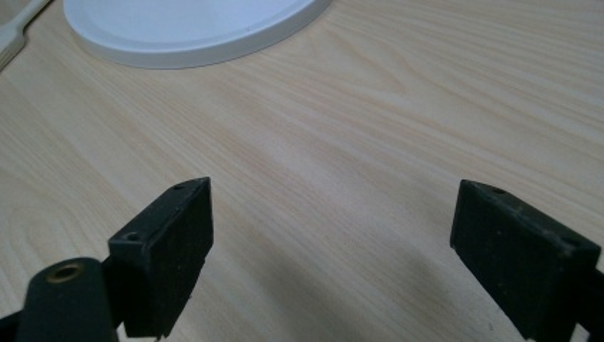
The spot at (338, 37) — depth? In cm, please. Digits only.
19.1
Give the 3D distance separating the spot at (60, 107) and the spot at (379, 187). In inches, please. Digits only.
7.3
